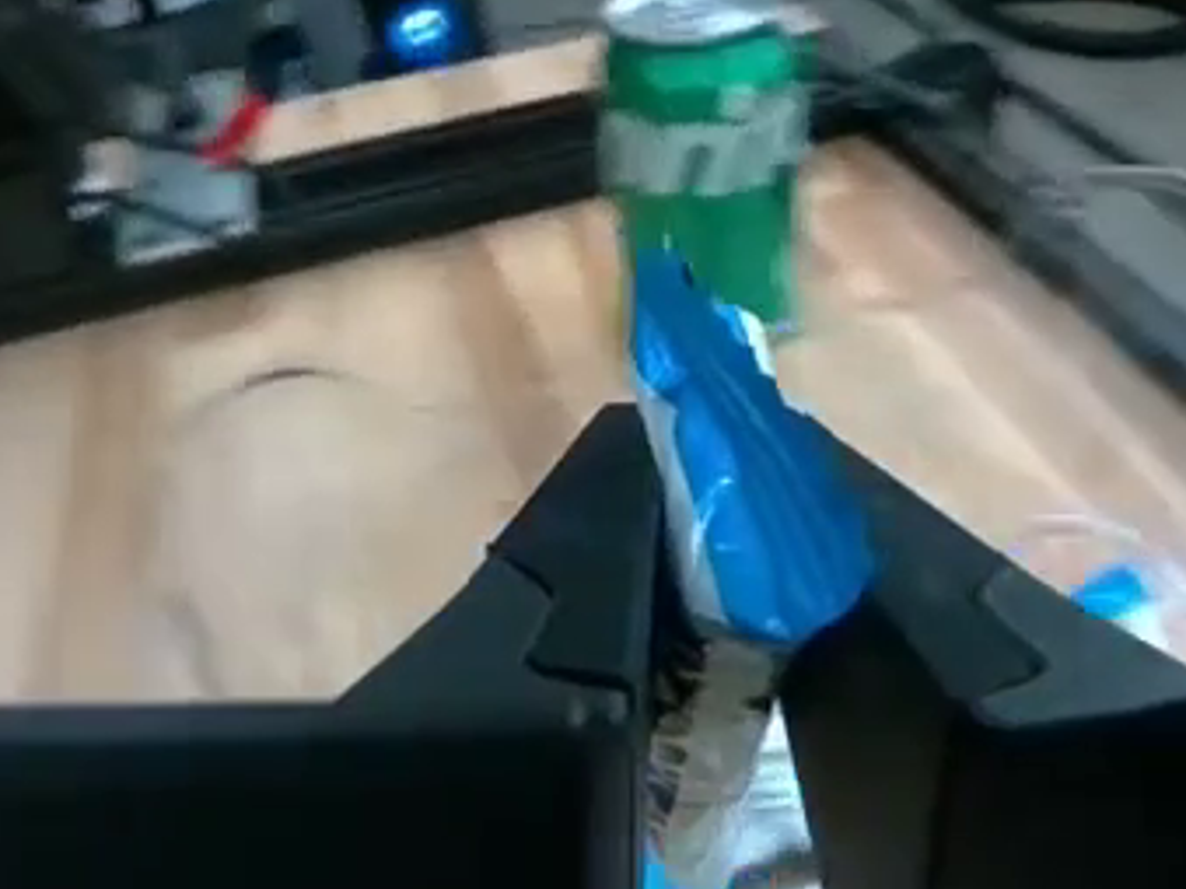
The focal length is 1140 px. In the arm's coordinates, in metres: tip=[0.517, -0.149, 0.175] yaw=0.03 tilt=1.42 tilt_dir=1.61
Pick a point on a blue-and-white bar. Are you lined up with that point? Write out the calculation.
Blue-and-white bar: pixel (736, 474)
Going straight down, the gripper lands: below the picture
Offset right in the picture ≈ -0.001 m
Offset up in the picture ≈ -0.020 m, ignoring height (the point only appears above the landing spot because of the viewpoint)
Picture right, in the arm's axes = (cos(yaw), sin(yaw)) = (cos(0.03), sin(0.03)) = (1.000, 0.030)
Picture up, in the arm's axes = (-sin(yaw), cos(yaw)) = (-0.030, 1.000)
Move = offset right × picture right + offset up × picture up = -0.001 × (1.000, 0.030) + (-0.020) × (-0.030, 1.000) = (0.000, -0.020) m
Target = tip + move = (0.517, -0.149) + (0.000, -0.020) = (0.517, -0.169) m
Distance to move = √(0.000² + (-0.020)²) = 0.02000 m
Lined up (within 0.02 m)? 0.02000 ≥ 0.02, so no
